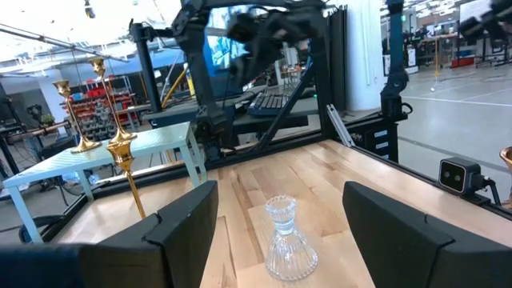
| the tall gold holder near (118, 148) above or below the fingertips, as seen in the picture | Above. |
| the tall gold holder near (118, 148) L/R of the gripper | Left. |
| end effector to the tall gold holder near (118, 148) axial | 21 cm. |
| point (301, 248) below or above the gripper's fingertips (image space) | Below. |
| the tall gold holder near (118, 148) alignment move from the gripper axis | Left by 19 cm and down by 6 cm. |
